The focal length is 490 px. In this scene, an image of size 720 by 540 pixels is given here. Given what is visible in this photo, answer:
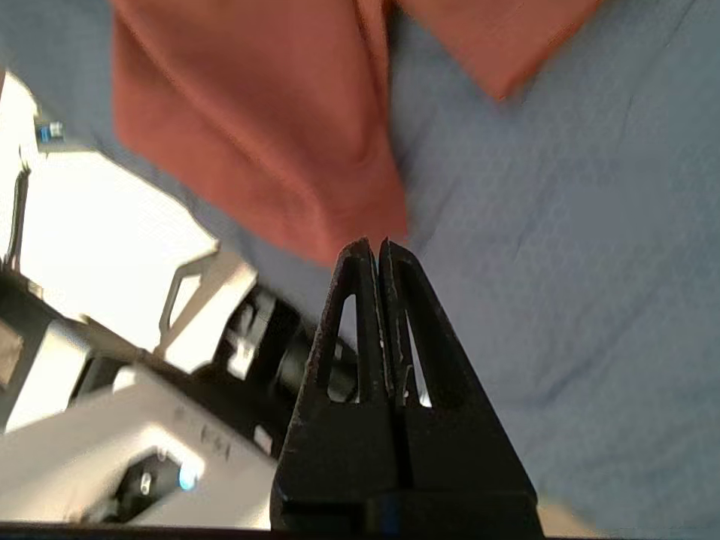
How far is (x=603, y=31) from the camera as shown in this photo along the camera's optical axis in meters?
0.221

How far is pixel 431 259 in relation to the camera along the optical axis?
276mm

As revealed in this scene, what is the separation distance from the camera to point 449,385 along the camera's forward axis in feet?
0.299

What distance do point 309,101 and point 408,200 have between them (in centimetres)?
7.6

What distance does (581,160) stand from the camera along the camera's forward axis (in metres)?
0.236

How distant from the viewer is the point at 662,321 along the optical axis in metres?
0.236

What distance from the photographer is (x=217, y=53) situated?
0.242m

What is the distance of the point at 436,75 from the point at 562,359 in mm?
161

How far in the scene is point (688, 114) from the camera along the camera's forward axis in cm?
21.7

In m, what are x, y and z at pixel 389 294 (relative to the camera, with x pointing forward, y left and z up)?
(0.105, -0.006, -0.005)

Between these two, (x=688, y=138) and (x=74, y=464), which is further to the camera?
(x=74, y=464)

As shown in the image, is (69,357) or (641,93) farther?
(69,357)

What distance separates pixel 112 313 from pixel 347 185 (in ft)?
3.333

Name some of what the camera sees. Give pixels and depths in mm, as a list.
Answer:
- leg hem [256, 127]: 228 mm

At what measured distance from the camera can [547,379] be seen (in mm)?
266

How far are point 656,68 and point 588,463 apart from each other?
0.199 m

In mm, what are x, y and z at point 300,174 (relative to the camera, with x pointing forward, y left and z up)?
(231, 29, 46)

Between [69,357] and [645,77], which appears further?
[69,357]
